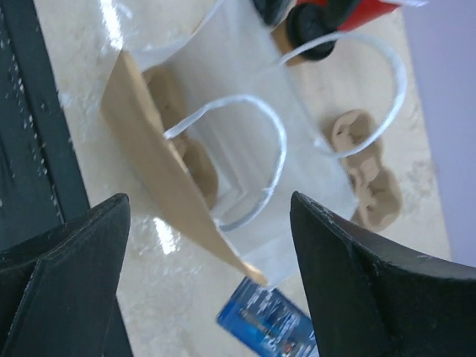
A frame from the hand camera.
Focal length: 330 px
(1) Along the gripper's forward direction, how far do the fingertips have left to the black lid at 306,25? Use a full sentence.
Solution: The approach-axis offset between the TCP and the black lid at 306,25 is 14.6 inches.
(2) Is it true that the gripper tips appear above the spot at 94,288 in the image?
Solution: Yes.
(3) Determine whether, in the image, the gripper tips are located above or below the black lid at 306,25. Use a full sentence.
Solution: In the image, the gripper tips are below the black lid at 306,25.
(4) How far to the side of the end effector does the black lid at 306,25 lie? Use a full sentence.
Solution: Measured sideways from the fingers, the position of the black lid at 306,25 is 5.3 inches to the right.
